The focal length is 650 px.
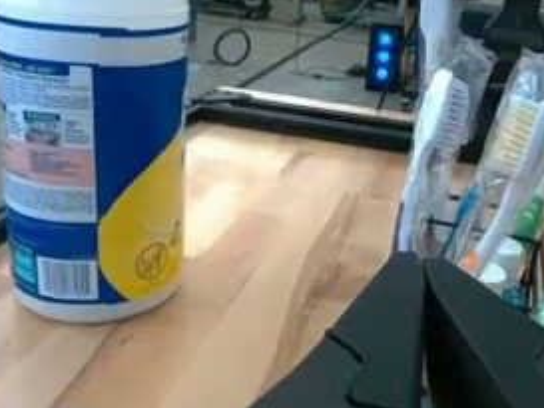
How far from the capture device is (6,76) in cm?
36.9

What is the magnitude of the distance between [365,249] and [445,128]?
0.284 metres

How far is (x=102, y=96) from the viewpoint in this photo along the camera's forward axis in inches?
14.24

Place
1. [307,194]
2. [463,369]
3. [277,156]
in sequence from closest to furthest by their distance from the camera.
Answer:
1. [463,369]
2. [307,194]
3. [277,156]

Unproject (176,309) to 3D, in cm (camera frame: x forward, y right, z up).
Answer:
(43.7, -6.0, -6.8)

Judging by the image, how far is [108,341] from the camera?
15.86 inches

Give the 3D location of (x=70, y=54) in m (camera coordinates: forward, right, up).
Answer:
(0.351, -0.104, 0.079)

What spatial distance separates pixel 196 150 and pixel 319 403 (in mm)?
658

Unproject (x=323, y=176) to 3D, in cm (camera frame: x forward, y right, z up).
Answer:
(66.4, 5.5, 2.9)

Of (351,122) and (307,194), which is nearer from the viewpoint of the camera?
(307,194)

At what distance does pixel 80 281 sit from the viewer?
1.322ft

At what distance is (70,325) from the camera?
0.416 meters

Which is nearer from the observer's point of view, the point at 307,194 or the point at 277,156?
the point at 307,194

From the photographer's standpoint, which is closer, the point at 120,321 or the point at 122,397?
the point at 122,397

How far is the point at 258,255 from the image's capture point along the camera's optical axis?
1.670 feet

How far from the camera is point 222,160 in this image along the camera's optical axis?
2.259 ft

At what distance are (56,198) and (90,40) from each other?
0.306 feet

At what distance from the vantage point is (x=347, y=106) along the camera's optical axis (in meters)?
0.823

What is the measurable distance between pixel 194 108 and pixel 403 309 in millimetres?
739

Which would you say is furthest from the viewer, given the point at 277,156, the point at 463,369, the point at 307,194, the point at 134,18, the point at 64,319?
the point at 277,156

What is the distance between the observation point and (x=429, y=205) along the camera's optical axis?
26.1 centimetres

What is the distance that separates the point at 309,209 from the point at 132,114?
25.2 cm
